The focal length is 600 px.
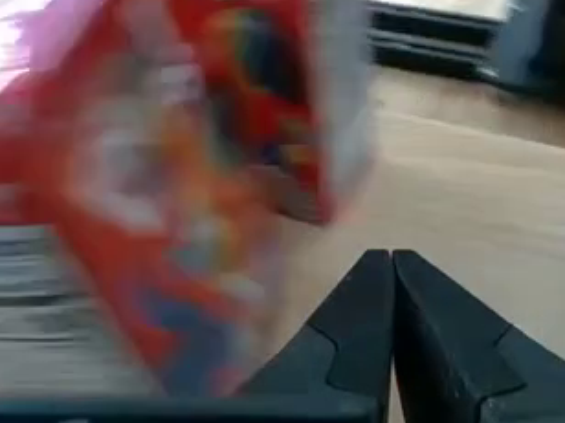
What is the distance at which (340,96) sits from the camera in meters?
0.20

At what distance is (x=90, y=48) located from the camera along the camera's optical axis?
0.10 m

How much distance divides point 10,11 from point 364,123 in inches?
5.64

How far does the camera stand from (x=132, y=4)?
118 millimetres

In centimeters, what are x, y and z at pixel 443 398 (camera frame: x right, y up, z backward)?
(1.9, -2.2, -7.0)

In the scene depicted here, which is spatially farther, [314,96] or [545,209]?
[545,209]

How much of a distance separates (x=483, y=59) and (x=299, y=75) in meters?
0.36

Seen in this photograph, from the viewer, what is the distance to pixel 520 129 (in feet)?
1.47

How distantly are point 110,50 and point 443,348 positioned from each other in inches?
3.16

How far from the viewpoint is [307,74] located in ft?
0.60

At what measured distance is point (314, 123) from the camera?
195mm

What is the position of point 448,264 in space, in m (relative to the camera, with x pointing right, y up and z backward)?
(0.059, -0.019, -0.207)

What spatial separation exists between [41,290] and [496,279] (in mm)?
148

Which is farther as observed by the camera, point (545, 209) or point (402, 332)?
point (545, 209)

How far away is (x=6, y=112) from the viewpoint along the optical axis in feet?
0.30

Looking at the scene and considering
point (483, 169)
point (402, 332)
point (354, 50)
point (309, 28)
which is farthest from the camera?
point (483, 169)

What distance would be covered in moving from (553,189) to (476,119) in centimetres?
26.1

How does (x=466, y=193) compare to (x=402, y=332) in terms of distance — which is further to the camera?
(x=466, y=193)

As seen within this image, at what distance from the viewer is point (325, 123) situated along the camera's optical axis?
199 millimetres

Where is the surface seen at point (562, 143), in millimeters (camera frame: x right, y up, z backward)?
(213, 51, -431)

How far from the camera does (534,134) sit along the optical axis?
443 mm

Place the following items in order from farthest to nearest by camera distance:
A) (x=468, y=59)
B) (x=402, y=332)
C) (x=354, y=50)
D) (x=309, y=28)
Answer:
(x=468, y=59)
(x=354, y=50)
(x=309, y=28)
(x=402, y=332)
